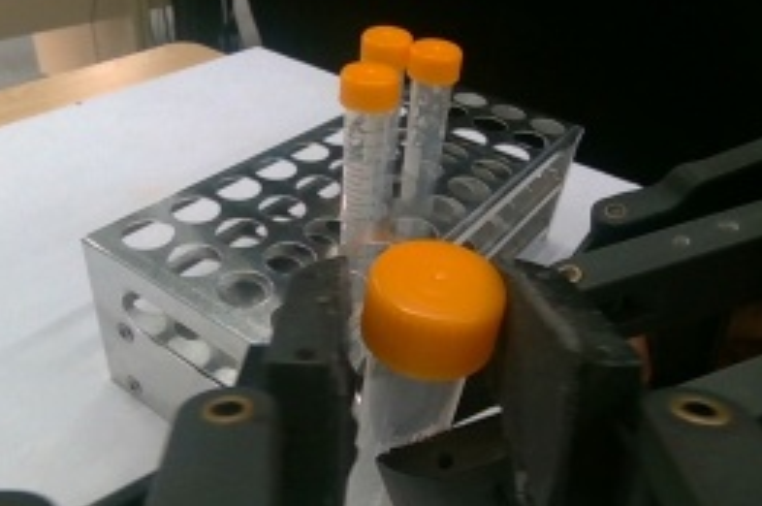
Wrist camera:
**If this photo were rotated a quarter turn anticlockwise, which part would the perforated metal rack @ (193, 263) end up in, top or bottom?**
Bottom

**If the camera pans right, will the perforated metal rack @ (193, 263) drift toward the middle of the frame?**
No

